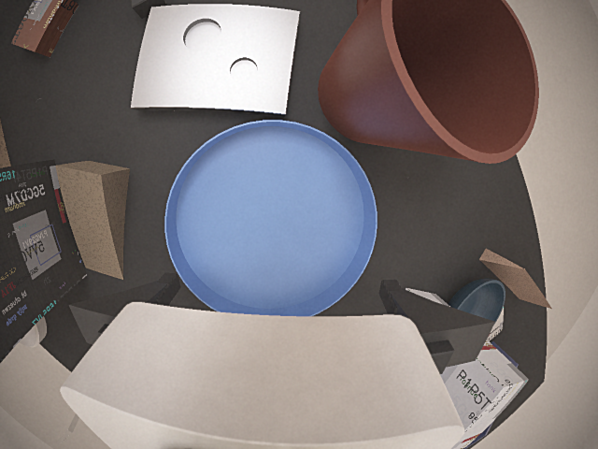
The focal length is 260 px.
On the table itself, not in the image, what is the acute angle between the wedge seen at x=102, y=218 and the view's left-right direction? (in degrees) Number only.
75
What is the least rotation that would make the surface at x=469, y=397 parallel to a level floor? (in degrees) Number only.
90
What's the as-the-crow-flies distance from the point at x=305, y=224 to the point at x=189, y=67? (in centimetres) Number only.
13.8
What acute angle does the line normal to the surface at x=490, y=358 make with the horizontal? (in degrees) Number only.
0
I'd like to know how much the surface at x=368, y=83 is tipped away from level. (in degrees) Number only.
87
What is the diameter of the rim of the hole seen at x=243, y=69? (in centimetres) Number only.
1.8
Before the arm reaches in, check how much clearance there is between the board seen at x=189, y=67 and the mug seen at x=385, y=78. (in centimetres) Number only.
2.1
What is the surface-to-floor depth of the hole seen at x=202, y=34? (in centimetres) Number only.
0.6
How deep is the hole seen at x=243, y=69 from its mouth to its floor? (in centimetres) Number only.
0.6
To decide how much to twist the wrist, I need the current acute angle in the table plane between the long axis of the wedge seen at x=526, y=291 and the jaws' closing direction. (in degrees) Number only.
31
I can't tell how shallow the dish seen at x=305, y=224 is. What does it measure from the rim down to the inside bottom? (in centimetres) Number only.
2.0
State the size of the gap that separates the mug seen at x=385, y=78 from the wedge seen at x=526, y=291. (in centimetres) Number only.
16.6
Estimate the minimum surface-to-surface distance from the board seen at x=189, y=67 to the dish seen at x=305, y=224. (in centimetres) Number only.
0.5
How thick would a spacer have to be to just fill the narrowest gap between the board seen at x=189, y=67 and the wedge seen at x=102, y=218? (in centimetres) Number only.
4.3
